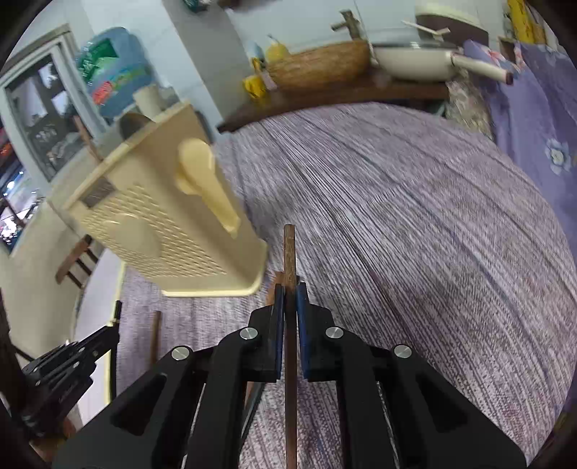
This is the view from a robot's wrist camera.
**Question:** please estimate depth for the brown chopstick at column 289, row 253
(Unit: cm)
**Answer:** Approx. 13 cm

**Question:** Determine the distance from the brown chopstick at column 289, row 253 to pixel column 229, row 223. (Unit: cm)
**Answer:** Approx. 6 cm

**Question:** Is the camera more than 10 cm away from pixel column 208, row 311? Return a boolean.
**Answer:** True

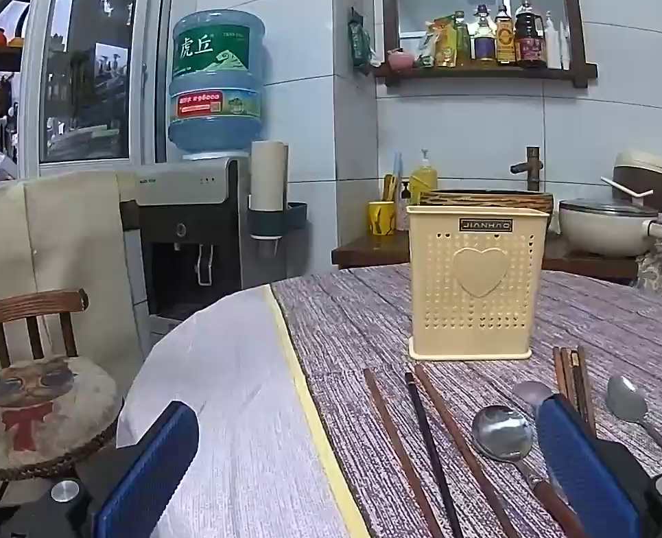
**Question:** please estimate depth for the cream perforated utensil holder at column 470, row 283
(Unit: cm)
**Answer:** Approx. 39 cm

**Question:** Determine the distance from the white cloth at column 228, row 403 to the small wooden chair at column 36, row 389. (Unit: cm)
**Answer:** Approx. 45 cm

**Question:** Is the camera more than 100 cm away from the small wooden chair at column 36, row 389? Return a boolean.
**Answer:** False

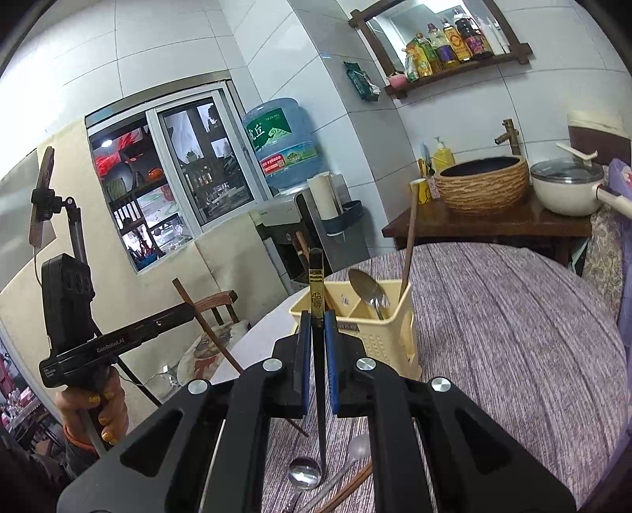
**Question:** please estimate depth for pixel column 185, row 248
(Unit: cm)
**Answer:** Approx. 95 cm

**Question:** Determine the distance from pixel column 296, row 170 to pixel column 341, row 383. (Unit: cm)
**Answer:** Approx. 96 cm

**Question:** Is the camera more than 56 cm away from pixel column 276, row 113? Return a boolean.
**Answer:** True

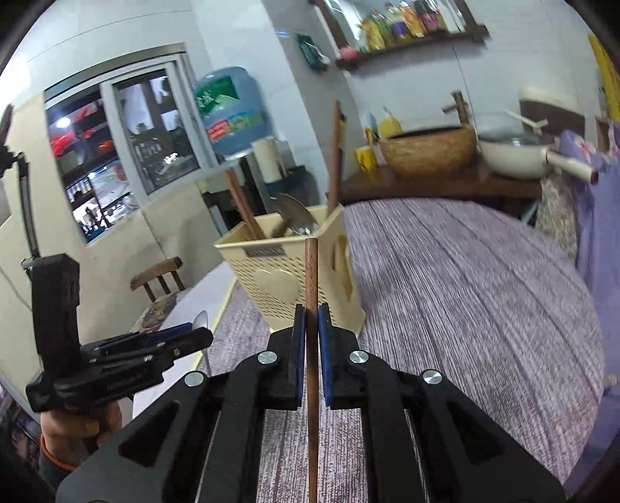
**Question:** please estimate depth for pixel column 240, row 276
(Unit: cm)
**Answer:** Approx. 28 cm

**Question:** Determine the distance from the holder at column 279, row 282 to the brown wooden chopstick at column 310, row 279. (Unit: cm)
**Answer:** Approx. 13 cm

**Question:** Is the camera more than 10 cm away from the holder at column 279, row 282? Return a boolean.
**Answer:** True

